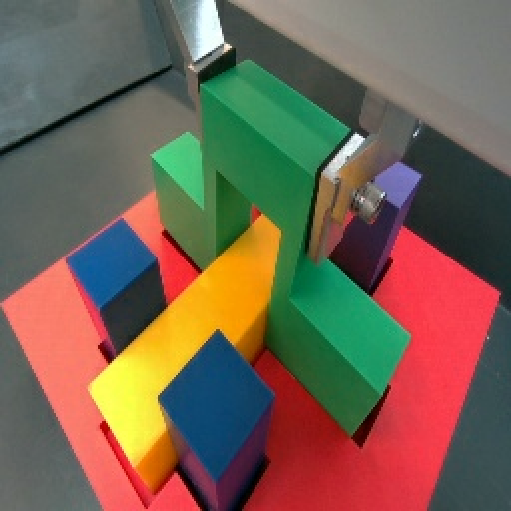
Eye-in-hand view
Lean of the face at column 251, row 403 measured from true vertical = 87 degrees
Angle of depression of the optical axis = 49 degrees
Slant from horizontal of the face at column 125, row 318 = 86 degrees
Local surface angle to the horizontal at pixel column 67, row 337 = 0 degrees
